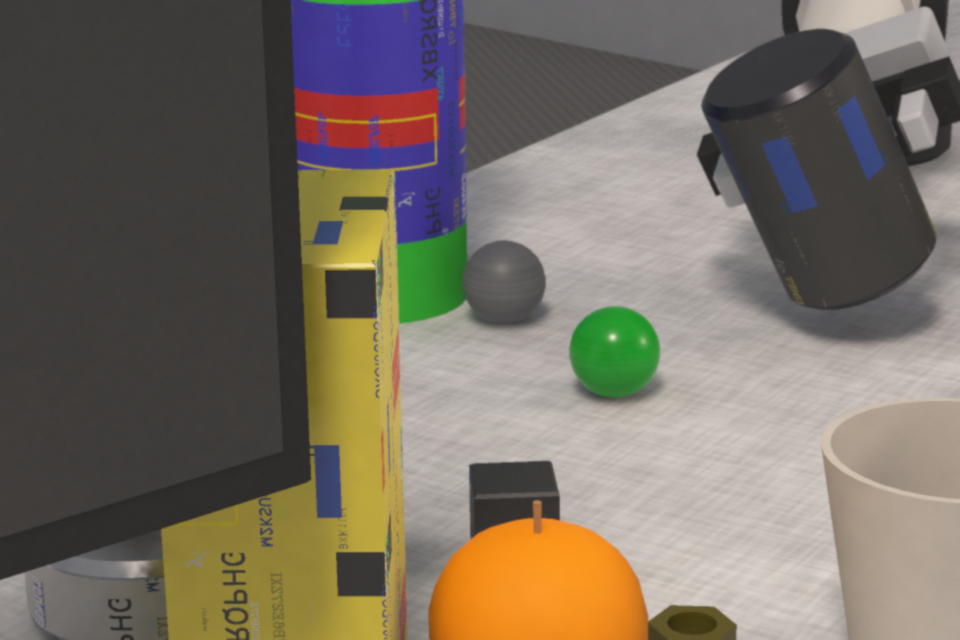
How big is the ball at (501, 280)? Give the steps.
Actual size ≈ 3.9 cm
Endpoints: (474, 253), (533, 311)
Size in pixels = √((533 - 474)² + (311 - 253)²) = 83 px
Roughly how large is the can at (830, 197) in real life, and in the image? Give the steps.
Actual size ≈ 12.7 cm
Endpoints: (764, 43), (874, 299)
Size in pixels = √((874 - 764)² + (299 - 43)²) = 279 px
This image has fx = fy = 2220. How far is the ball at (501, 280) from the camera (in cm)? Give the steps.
Depth = focal length × actual size / size in pixels = 2220 × 3.9 / 83 = 104.3 cm
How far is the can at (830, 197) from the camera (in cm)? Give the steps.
Depth = focal length × actual size / size in pixels = 2220 × 12.7 / 279 = 101.1 cm
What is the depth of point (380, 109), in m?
1.029
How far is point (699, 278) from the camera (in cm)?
112.3
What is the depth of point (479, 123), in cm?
515.2
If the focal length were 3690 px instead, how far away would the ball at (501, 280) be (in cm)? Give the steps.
Depth = focal length × actual size / size in pixels = 3690 × 3.9 / 83 = 173.4 cm
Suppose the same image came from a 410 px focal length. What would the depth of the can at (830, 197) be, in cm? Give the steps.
Depth = focal length × actual size / size in pixels = 410 × 12.7 / 279 = 18.7 cm
